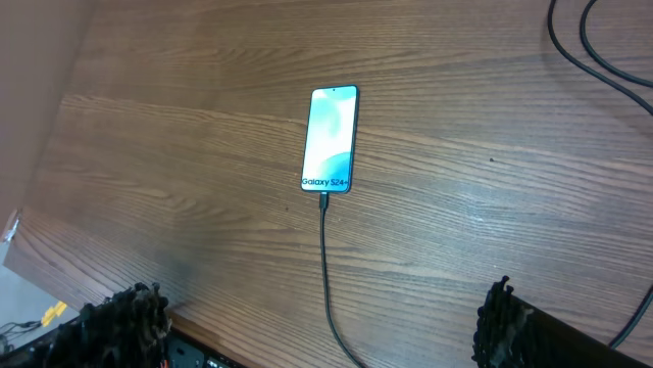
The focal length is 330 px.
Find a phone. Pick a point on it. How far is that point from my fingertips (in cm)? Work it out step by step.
Where the fingertips would meet: at (322, 304), depth ≈ 9.5 cm
Phone: at (334, 100), depth ≈ 49.0 cm
Forward = object depth − fingertip depth = 49.0 − 9.5 = 39.5 cm
Right of the fingertips ≈ 1.6 cm
Down from the fingertips ≈ -15.5 cm
Total distance = √(forward² + right² + down²) = √(39.5² + 1.6² + (-15.5)²) = 42.5 cm
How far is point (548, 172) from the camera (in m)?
0.370
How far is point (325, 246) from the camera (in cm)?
45.8
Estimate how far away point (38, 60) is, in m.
0.783
